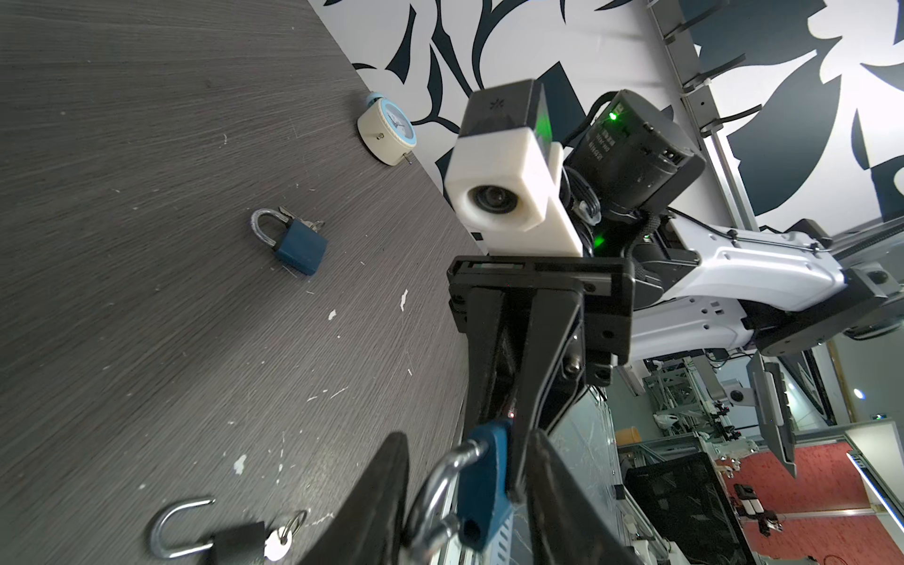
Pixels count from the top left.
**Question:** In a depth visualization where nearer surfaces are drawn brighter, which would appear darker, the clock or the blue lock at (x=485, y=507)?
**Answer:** The clock.

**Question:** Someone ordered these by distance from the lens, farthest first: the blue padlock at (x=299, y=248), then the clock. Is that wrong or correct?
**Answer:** Wrong.

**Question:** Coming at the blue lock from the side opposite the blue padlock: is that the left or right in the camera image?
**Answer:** Right.

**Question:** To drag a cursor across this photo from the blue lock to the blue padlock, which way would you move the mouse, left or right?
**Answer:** Left.

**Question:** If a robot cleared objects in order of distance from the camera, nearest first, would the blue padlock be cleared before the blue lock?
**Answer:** No.

